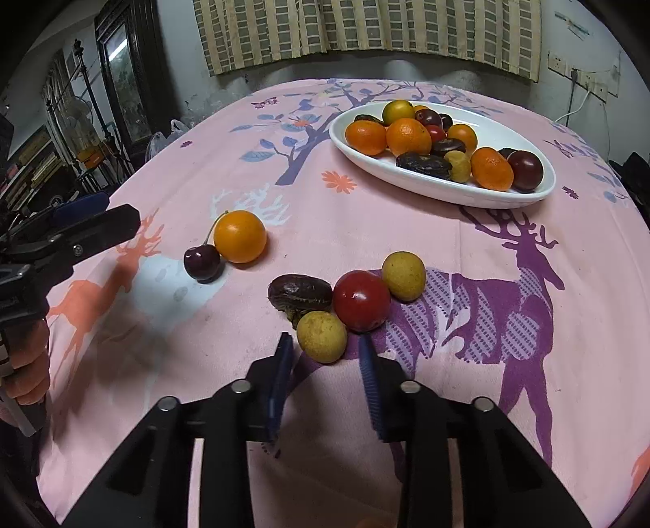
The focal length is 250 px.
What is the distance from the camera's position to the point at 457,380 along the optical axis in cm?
10.8

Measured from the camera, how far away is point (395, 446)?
94 millimetres

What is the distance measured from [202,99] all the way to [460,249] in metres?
1.568

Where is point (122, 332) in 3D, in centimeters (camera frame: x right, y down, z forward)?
(-16.4, 4.5, 14.7)

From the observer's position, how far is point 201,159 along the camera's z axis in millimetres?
300

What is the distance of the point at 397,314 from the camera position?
0.444 ft

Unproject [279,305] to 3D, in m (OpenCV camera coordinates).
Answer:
(-0.024, 0.015, 0.127)

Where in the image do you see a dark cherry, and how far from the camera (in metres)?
[203,262], 0.157 metres

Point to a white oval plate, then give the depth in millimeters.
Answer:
(442, 191), 156 millimeters

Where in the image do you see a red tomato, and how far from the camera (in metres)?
[361, 299], 0.119 metres

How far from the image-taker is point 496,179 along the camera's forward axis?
165mm

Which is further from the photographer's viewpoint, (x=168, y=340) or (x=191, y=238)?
(x=191, y=238)

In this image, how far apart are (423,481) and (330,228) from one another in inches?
6.47

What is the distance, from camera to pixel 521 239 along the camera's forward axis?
0.503 ft

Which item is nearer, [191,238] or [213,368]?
[213,368]

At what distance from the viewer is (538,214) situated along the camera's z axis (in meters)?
0.168

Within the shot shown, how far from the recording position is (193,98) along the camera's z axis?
104.5 centimetres

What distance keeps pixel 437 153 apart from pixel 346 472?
25.3cm

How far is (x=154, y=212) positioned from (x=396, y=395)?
11.83 inches

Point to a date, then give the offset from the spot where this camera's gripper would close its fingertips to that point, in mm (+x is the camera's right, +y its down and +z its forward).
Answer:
(299, 293), offset (-14, -28, -7)

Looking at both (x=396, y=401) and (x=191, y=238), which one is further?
(x=191, y=238)
